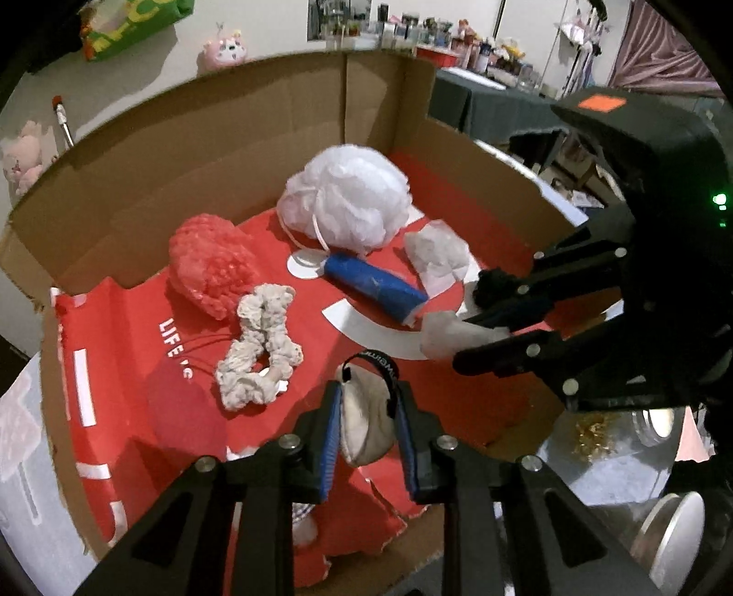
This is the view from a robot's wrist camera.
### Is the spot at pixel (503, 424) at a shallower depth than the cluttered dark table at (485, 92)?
Yes.

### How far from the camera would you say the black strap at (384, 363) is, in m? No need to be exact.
0.12

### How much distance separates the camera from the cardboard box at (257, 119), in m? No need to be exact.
0.16

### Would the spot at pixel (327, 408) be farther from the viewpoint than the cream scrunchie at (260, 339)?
No.

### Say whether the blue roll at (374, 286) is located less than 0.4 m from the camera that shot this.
Yes.

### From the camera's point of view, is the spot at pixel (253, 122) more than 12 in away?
No.

